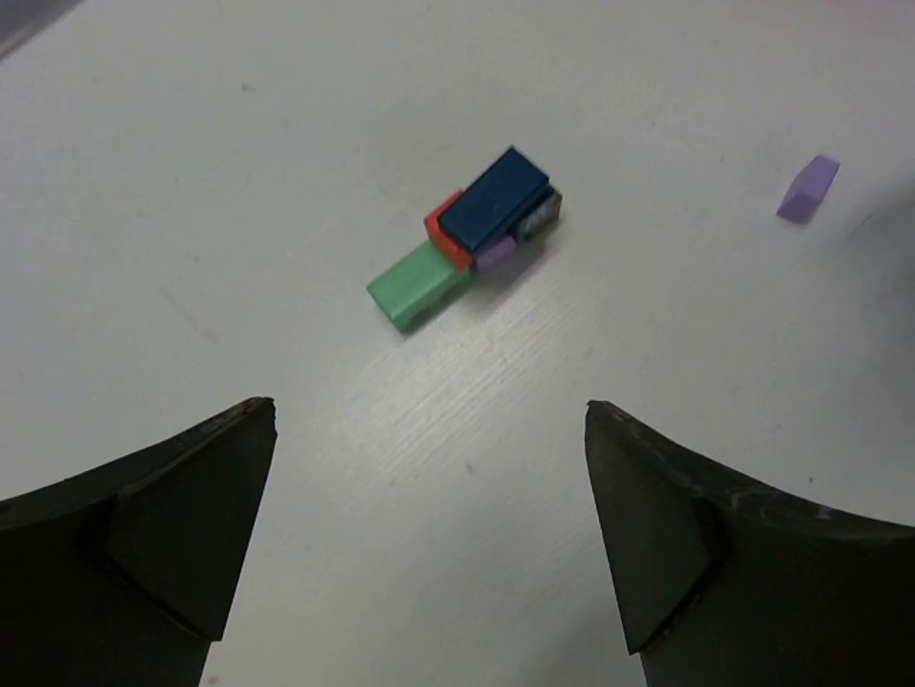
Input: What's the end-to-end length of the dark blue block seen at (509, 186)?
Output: Around 6.0 cm, longest side.
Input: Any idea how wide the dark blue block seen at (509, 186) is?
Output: Around 3.2 cm, I'd say.
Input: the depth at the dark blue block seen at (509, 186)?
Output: 30.6 cm.
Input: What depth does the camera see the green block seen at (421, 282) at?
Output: Close to 34.8 cm.
